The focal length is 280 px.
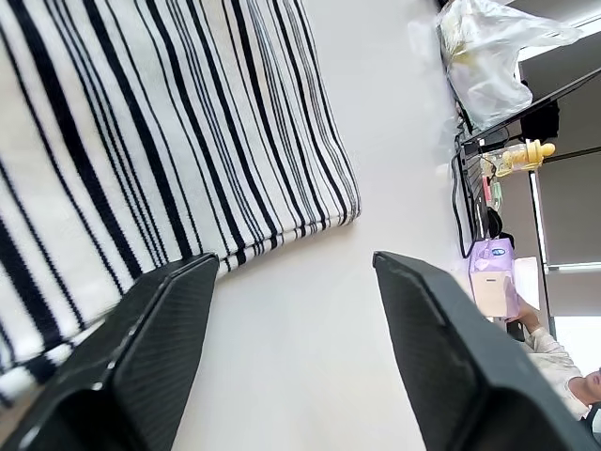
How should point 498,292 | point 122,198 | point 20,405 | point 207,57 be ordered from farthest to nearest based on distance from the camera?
point 498,292
point 207,57
point 122,198
point 20,405

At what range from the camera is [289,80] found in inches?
6.06

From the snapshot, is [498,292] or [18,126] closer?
[18,126]

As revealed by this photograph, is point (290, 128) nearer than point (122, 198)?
No

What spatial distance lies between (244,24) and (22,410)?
0.159 m

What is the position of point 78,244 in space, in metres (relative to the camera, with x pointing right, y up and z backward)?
(-0.056, 0.000, -0.073)

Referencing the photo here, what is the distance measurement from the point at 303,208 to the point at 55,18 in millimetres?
110

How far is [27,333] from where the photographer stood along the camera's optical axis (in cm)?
6.5

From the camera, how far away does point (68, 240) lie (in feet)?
0.237

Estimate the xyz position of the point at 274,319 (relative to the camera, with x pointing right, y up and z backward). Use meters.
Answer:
(-0.011, -0.035, -0.129)

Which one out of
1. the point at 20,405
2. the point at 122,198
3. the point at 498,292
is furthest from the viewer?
the point at 498,292

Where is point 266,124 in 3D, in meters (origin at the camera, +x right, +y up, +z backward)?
(-0.015, 0.056, -0.135)

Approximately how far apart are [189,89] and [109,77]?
27 mm

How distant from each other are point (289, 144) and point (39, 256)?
0.113m

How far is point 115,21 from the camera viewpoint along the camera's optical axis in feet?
0.284

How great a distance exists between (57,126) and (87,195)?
19 mm

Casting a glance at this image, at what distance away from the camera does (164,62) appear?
3.89 inches

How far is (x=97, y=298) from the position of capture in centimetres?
7.3

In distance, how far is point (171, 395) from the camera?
0.070 meters

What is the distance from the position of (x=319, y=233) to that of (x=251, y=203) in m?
0.056

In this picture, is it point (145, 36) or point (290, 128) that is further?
point (290, 128)

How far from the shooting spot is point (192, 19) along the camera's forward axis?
109 millimetres

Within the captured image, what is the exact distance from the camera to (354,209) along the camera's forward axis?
192 millimetres
